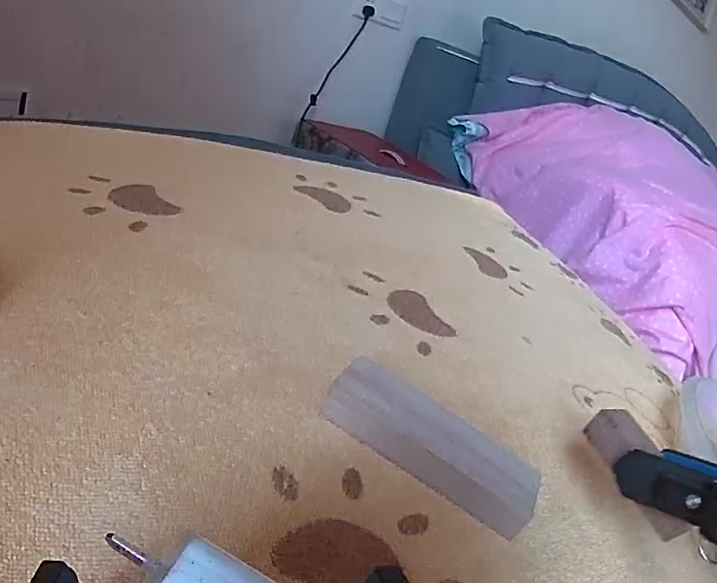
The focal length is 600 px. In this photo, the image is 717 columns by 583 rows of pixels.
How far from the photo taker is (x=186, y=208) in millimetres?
333

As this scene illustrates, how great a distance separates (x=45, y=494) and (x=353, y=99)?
5.924 ft

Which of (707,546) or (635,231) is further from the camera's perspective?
(635,231)

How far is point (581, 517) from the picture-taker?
0.239 meters

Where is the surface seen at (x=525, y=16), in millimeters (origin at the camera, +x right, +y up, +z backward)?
(642, 1003, -1948)

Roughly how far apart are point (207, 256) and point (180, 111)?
1437 mm

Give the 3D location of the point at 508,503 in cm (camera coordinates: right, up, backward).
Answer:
(5.8, -7.4, -20.4)

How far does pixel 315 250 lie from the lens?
346mm

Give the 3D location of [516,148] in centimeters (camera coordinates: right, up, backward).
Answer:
(46.3, 41.9, -164.8)

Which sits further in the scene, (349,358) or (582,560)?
(349,358)

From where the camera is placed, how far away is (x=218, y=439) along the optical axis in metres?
0.191

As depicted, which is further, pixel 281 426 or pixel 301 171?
pixel 301 171

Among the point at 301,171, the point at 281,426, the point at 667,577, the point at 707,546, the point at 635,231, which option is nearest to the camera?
the point at 281,426

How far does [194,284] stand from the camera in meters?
0.266

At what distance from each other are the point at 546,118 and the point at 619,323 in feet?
4.709

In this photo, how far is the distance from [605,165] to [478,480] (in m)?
1.476

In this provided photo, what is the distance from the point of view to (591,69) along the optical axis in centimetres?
193.1

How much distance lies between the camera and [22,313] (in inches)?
8.06

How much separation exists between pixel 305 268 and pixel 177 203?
0.281 feet

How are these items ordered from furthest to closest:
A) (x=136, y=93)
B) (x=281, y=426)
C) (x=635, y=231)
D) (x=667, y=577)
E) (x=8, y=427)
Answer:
(x=136, y=93) > (x=635, y=231) > (x=667, y=577) > (x=281, y=426) > (x=8, y=427)

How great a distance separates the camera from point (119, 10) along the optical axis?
134.8 centimetres

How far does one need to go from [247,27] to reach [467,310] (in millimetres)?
1450

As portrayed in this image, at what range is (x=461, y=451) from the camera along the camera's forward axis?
0.711 feet
